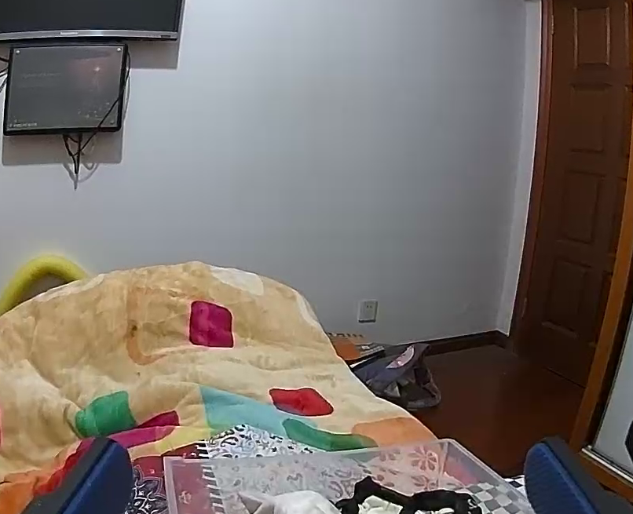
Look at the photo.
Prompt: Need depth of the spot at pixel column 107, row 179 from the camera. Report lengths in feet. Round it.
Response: Roughly 5 feet from the viewpoint.

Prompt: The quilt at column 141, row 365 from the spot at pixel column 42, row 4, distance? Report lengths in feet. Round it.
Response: About 4 feet apart.

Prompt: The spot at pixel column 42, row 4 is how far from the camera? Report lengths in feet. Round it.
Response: Depth: 4 feet.

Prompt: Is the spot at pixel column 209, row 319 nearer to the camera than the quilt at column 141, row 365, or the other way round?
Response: That's the quilt at column 141, row 365.

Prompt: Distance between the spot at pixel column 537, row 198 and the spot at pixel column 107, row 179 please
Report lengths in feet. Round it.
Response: That's roughly 6 feet.

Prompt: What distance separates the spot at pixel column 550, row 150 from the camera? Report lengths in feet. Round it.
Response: The spot at pixel column 550, row 150 sits about 7 feet away.

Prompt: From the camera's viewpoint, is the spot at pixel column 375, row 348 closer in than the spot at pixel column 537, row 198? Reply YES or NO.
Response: YES.

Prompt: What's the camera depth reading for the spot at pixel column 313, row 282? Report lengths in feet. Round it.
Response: It's about 6 feet away.

